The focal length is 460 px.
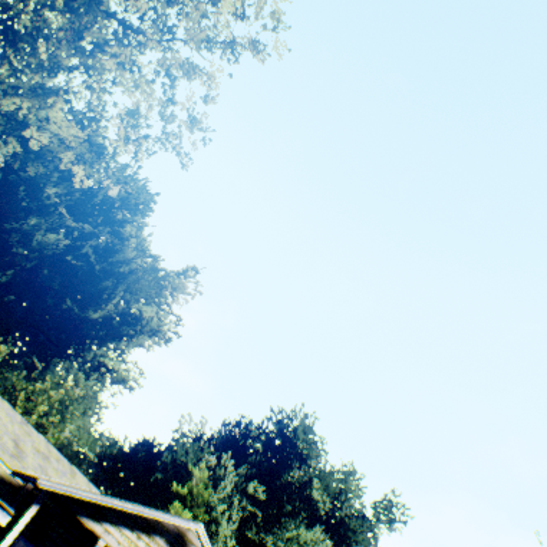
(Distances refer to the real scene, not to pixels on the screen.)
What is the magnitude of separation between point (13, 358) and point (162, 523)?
46.0 metres

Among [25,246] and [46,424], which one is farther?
[46,424]

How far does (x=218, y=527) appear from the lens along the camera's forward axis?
4580 centimetres

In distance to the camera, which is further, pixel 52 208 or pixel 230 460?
pixel 230 460

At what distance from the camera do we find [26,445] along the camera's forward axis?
21.5 m

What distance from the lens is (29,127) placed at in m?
43.1

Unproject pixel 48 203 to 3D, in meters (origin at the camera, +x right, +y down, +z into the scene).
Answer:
(-22.01, -7.02, 42.77)

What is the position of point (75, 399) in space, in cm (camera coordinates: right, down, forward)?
(-3161, 1932, 7474)

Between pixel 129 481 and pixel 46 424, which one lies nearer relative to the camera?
pixel 129 481

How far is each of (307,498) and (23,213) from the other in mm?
40949

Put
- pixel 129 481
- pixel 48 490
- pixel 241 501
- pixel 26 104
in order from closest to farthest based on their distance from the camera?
1. pixel 26 104
2. pixel 48 490
3. pixel 241 501
4. pixel 129 481

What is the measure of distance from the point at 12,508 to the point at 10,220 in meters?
35.4

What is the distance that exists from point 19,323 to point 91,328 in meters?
7.36

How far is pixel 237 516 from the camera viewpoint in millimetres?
47363

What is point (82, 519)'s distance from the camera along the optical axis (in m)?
16.0

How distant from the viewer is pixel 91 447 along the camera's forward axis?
3090 inches

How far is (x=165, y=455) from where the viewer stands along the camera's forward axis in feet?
166

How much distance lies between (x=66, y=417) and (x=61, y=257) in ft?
140

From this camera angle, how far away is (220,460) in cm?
5594

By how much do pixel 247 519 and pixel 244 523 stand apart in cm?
90

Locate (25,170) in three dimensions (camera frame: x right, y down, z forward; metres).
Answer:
(-24.69, -10.38, 42.88)

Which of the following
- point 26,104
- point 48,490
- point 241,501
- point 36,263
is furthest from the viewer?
point 241,501

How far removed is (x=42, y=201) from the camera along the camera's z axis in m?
41.8
